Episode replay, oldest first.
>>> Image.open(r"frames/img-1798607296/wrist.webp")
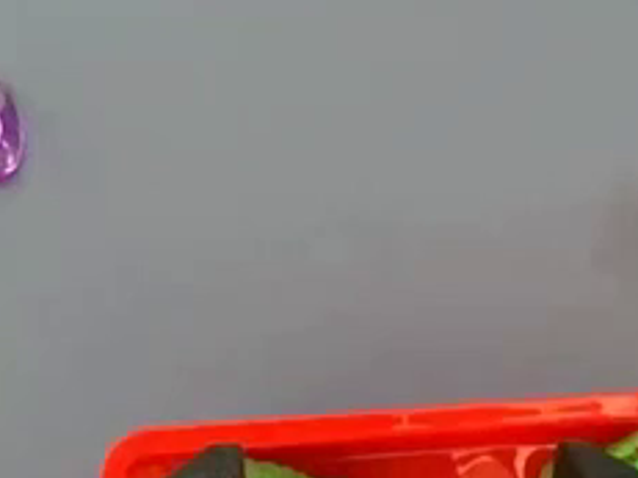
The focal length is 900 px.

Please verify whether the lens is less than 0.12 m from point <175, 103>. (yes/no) no
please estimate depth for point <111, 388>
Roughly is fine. 0.20 m
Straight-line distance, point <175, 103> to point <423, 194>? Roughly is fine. 0.06 m
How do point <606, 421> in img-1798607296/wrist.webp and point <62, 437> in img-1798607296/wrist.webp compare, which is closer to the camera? point <606, 421> in img-1798607296/wrist.webp
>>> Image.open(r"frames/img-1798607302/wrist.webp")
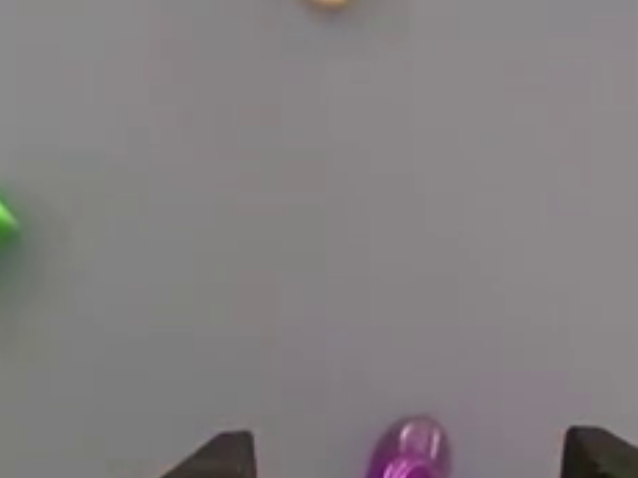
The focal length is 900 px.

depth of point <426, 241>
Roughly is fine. 0.17 m
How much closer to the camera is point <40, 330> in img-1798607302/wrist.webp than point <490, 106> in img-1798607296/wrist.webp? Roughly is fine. 0.06 m
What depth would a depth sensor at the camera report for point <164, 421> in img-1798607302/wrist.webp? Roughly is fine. 0.16 m
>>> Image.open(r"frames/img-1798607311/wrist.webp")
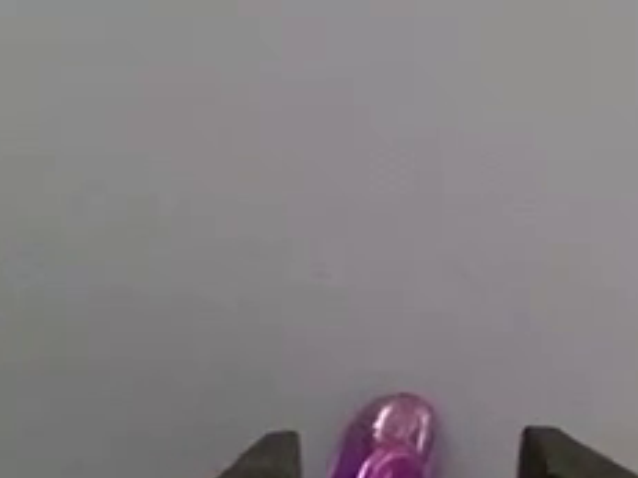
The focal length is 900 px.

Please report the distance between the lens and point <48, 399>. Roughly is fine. 0.12 m
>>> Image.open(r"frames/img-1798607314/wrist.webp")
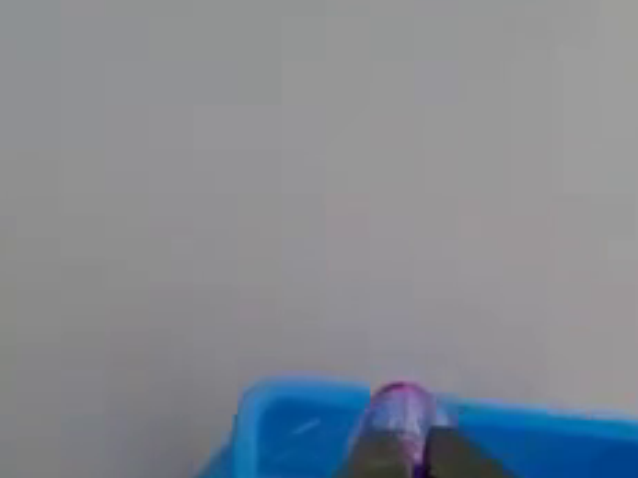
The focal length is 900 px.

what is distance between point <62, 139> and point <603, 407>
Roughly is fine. 0.18 m
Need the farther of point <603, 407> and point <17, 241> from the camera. point <603, 407>
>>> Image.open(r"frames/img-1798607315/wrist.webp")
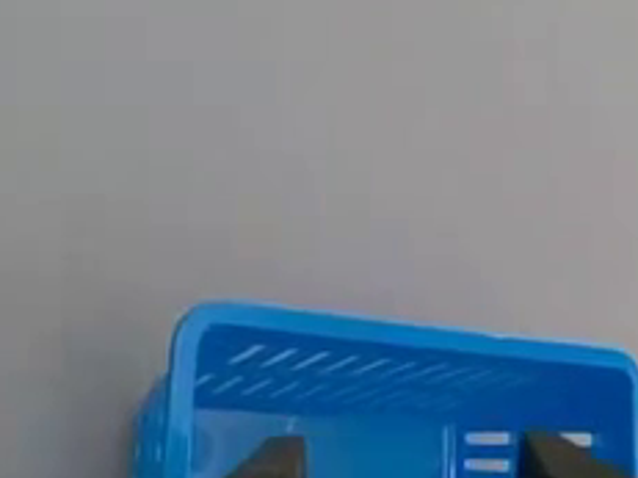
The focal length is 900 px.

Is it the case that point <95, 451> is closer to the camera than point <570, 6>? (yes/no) yes
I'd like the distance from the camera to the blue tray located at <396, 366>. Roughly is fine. 0.20 m
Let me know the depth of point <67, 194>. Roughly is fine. 0.21 m
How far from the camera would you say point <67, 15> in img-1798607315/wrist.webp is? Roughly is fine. 0.22 m
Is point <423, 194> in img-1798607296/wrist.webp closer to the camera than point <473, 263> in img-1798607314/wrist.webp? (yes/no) yes
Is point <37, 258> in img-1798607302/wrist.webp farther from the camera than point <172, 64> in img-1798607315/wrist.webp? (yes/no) no
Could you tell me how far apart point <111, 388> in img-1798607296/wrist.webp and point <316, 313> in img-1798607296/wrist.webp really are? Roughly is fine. 0.05 m
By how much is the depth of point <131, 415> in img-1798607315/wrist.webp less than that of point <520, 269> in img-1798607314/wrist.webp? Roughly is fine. 0.07 m
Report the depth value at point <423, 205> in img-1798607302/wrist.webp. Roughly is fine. 0.17 m
